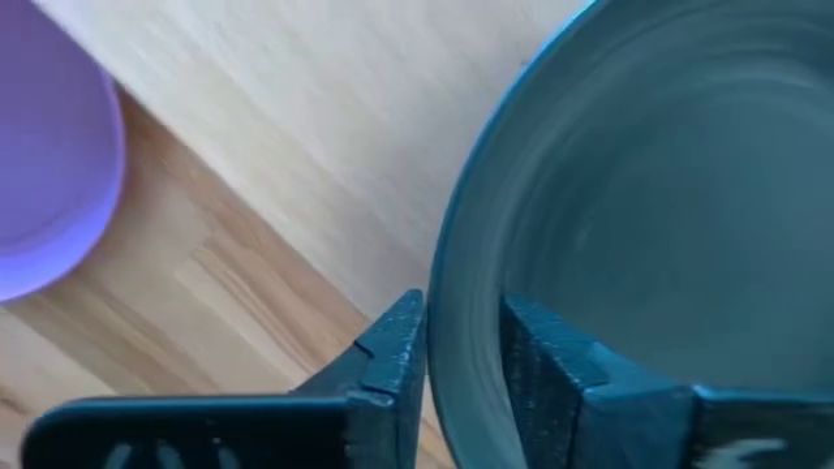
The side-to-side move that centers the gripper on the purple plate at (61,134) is 22 centimetres to the left.
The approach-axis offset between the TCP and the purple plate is 15 centimetres.
